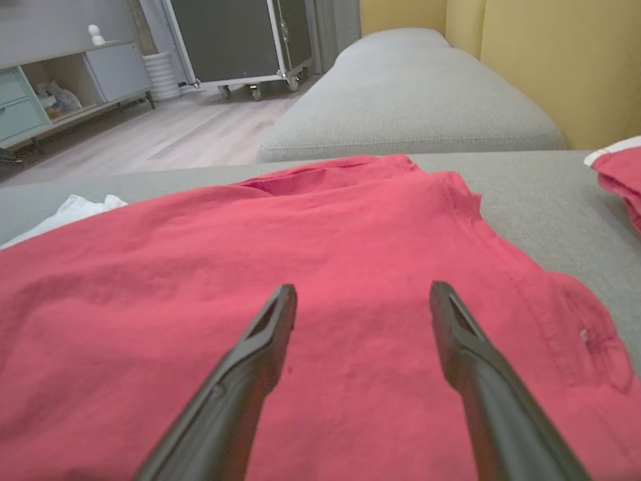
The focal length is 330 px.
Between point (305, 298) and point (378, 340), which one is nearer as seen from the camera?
point (378, 340)

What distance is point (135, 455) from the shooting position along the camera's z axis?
0.419 feet

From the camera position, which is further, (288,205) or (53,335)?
(288,205)

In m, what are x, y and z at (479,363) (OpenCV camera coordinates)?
(0.036, 0.028, 0.069)

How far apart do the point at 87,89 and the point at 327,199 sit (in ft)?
9.423

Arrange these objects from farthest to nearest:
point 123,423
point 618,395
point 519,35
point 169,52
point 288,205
point 169,52 → point 519,35 → point 288,205 → point 123,423 → point 618,395

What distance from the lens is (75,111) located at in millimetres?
2341

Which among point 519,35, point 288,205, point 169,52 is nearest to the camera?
point 288,205

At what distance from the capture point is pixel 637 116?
410 mm

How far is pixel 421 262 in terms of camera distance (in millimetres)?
181

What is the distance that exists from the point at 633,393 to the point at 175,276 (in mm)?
226

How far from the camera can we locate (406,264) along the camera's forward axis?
0.597 ft

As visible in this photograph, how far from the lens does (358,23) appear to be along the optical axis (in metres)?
3.152

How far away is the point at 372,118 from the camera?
588 millimetres

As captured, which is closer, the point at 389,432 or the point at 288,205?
the point at 389,432

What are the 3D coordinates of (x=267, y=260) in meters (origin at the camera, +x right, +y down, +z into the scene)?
(-0.031, 0.012, 0.199)

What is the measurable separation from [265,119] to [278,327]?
223.1 cm

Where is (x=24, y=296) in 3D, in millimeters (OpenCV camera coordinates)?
(-165, 32, 194)

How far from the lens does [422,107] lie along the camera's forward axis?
0.592 m

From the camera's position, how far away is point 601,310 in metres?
0.132

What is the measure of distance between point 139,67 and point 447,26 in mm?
2287

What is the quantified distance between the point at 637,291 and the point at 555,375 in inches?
3.68

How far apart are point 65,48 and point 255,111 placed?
1.449 metres
